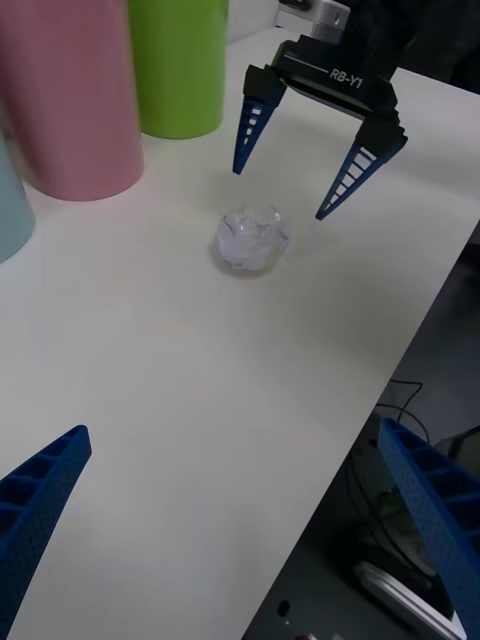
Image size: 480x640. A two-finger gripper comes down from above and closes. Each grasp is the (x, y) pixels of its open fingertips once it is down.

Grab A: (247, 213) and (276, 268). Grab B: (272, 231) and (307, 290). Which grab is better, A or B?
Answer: A

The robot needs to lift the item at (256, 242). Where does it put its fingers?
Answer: [[215, 250], [292, 235]]

